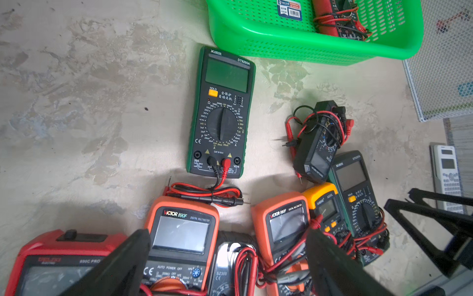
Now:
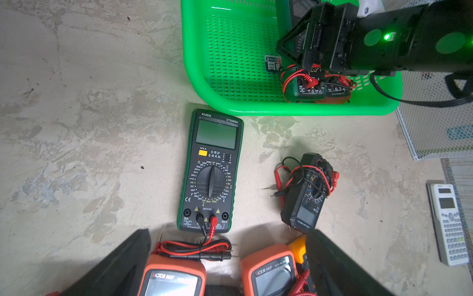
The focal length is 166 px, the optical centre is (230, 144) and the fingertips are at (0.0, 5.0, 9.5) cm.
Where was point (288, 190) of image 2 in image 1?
[300, 141]
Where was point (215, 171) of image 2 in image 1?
[226, 114]
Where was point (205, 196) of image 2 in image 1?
[216, 139]
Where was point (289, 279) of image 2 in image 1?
[301, 224]
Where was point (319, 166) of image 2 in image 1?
[334, 112]
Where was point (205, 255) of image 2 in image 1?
[217, 199]
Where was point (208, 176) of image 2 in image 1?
[218, 118]
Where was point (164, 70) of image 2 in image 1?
[167, 4]
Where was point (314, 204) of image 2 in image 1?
[328, 152]
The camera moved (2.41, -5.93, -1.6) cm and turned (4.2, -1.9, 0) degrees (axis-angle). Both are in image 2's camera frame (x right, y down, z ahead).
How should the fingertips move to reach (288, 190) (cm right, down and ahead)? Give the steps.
In image 1: (300, 141)
Lens distortion: small, but non-square pixels can throw off triangulation
Estimated depth: about 28.6 cm
Right of the camera: about 10.0 cm
Down from the camera: about 7.5 cm
From the fingertips = (right, down, depth) - fingertips = (10.0, 7.5, 28.6) - (0.0, 5.0, 9.5) = (10.0, 2.5, 19.1) cm
Is that point where the fingertips would close? no
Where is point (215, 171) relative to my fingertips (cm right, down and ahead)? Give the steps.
In image 1: (226, 114)
Lens distortion: small, but non-square pixels can throw off triangulation
Estimated depth: about 24.7 cm
Right of the camera: about -2.2 cm
Down from the camera: about 3.8 cm
From the fingertips = (right, down, depth) - fingertips = (-2.2, 3.8, 24.7) - (0.0, 5.0, 9.5) = (-2.2, -1.2, 15.2) cm
Is that point where the fingertips would close? no
